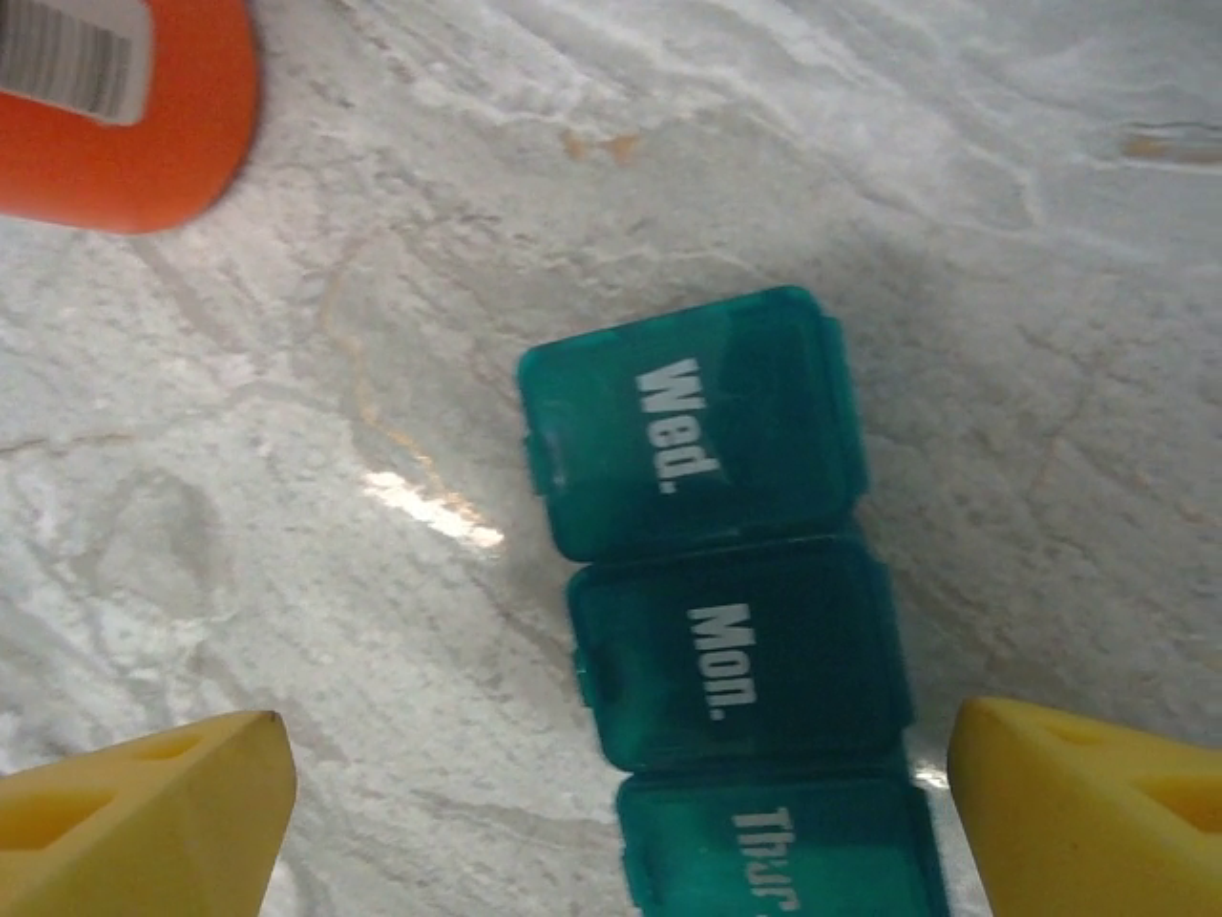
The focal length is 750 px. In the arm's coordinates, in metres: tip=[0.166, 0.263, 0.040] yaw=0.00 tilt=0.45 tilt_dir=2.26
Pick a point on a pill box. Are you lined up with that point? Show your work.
Pill box: at (737, 633)
Spot straight below the gripper: (636, 719)
Gap right in the image ~ 0.014 m
Gap up in the image ~ 0.013 m
Image right, in the arm's axes = (cos(yaw), sin(yaw)) = (cos(0.00), sin(0.00)) = (1.000, 0.000)
Image up, in the arm's axes = (-sin(yaw), cos(yaw)) = (0.000, 1.000)
Move = gap right * image right + gap up * image up = 0.014 * (1.000, 0.000) + 0.013 * (0.000, 1.000) = (0.014, 0.013) m
Target = tip + move = (0.166, 0.263) + (0.014, 0.013) = (0.180, 0.276) m
Length of the move = sqrt(0.014**2 + 0.013**2) = 0.019 m
Lined up (within 0.02 m)? 0.019 < 0.02, so yes
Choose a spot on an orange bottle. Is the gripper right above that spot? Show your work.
Orange bottle: at (113, 96)
Spot straight below the gripper: (636, 719)
Gap right in the image ~ -0.068 m
Gap up in the image ~ 0.085 m
Image right, in the arm's axes = (cos(yaw), sin(yaw)) = (cos(0.00), sin(0.00)) = (1.000, 0.000)
Image up, in the arm's axes = (-sin(yaw), cos(yaw)) = (0.000, 1.000)
Move = gap right * image right + gap up * image up = -0.068 * (1.000, 0.000) + 0.085 * (0.000, 1.000) = (-0.068, 0.085) m
Target = tip + move = (0.166, 0.263) + (-0.068, 0.085) = (0.098, 0.348) m
Length of the move = sqrt((-0.068)**2 + 0.085**2) = 0.109 m
Lined up (within 0.02 m)? 0.109 >= 0.02, so no
